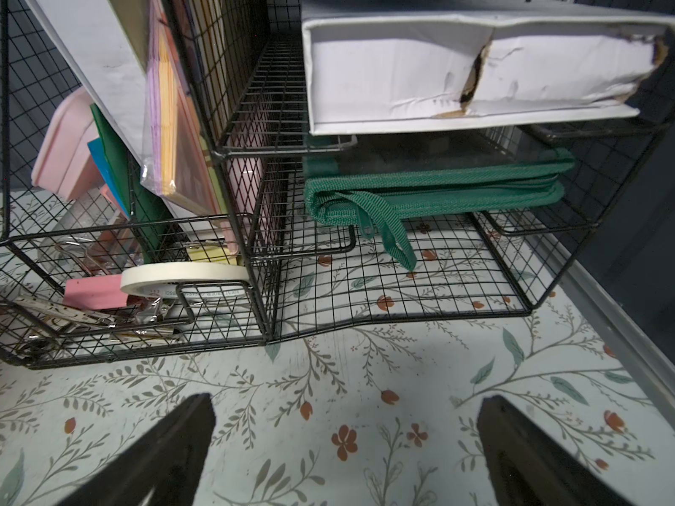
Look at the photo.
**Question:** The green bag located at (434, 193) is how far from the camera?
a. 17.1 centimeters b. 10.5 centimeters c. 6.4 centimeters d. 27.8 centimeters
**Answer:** a

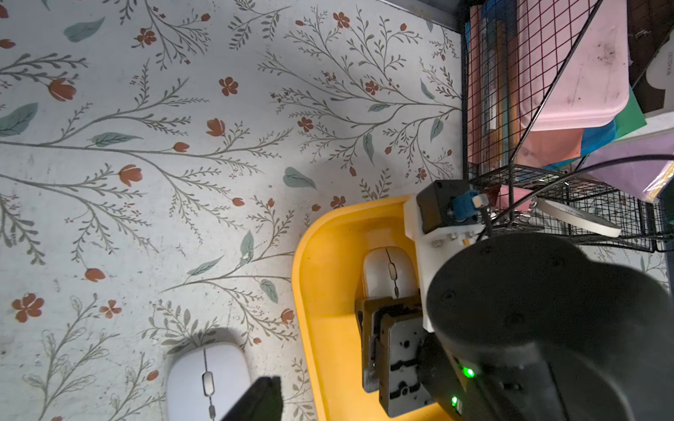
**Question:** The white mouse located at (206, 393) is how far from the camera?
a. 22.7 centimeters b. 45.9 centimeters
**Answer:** a

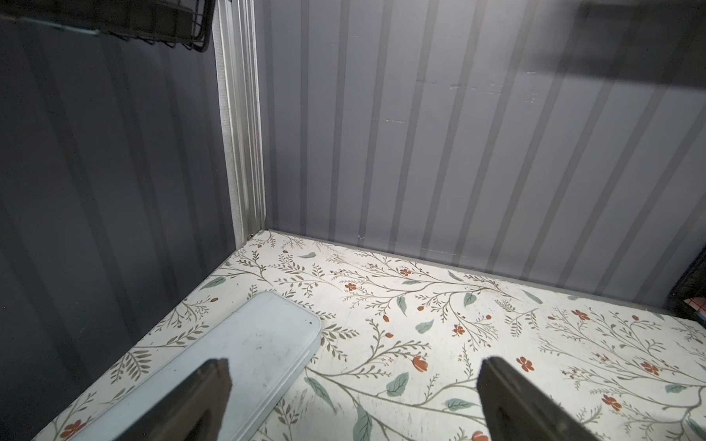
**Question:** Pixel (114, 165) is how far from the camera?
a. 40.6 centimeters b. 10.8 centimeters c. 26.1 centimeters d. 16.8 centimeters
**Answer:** c

